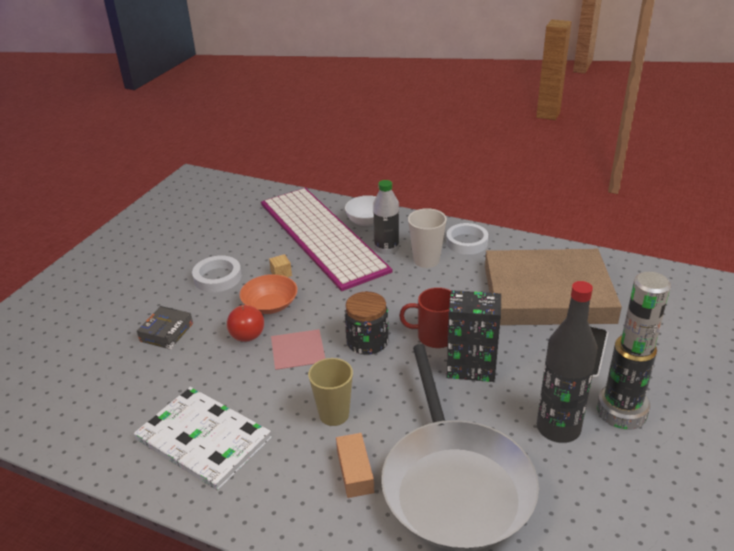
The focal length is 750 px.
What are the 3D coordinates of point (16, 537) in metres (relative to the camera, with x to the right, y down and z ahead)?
(-0.872, 0.653, 1.861)

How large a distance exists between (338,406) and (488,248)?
0.634 m

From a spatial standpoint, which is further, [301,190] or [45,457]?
[301,190]

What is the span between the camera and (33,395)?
1.394 metres

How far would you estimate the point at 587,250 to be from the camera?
5.357 feet

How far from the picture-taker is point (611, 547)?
3.596 feet

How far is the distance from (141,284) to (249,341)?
1.136ft

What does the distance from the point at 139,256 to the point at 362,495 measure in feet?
2.855

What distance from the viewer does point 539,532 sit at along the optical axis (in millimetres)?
1121

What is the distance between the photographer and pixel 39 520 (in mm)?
1901

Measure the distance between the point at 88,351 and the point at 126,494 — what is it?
1.270 feet

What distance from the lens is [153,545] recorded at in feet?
6.006

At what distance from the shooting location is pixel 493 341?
1320 millimetres

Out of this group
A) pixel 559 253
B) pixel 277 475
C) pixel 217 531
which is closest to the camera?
pixel 217 531

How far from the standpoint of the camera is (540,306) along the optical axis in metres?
1.482

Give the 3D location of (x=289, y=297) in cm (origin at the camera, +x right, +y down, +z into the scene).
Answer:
(-16.5, 4.8, 158.7)

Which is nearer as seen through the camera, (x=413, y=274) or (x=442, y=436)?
(x=442, y=436)
